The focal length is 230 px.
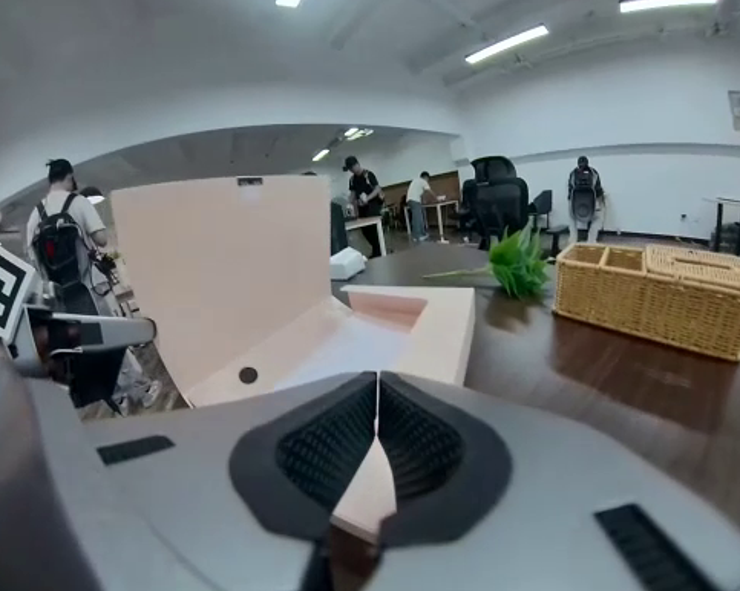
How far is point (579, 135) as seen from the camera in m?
2.263

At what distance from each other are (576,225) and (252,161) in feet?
22.030

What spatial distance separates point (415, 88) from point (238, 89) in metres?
2.908

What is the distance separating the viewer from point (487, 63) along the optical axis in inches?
96.00

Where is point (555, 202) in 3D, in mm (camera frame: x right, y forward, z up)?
(3273, 3168, 1527)

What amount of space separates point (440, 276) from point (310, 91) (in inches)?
127.13

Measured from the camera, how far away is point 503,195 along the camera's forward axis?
117.8cm

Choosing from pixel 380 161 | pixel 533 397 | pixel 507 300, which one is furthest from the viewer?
pixel 380 161

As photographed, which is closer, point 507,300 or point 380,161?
point 507,300

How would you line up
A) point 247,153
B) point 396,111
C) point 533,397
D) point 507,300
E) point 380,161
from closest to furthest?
point 533,397 → point 507,300 → point 396,111 → point 247,153 → point 380,161

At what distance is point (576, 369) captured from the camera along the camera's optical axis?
0.712ft

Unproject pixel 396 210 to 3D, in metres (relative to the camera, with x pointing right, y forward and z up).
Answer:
(0.697, 5.860, 2.264)

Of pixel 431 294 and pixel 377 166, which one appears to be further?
pixel 377 166

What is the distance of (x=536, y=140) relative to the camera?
2.827m

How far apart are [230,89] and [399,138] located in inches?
163.96

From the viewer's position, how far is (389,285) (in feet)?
1.883

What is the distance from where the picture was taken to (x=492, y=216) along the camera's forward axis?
135.2cm

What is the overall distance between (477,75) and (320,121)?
318.5 cm

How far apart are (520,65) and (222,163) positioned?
20.927 ft

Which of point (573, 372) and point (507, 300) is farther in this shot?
point (507, 300)

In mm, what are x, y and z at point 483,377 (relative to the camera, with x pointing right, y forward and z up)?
(133, 257, -101)

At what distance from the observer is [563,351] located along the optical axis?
25.0 centimetres

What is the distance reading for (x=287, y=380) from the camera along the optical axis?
30.0cm
